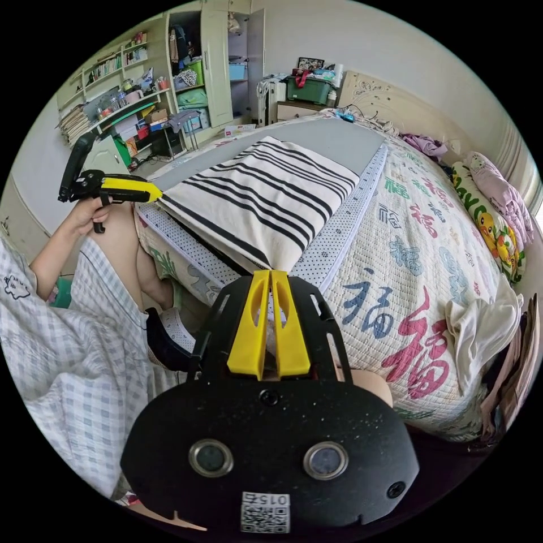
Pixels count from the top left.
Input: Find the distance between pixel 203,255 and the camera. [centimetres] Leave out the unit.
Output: 34.0
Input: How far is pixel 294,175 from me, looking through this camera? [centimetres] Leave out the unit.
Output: 40.2
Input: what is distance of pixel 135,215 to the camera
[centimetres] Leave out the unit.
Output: 41.4
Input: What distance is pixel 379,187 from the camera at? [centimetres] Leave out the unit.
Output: 48.2
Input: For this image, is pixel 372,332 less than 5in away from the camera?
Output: No.
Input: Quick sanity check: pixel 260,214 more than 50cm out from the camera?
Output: No.
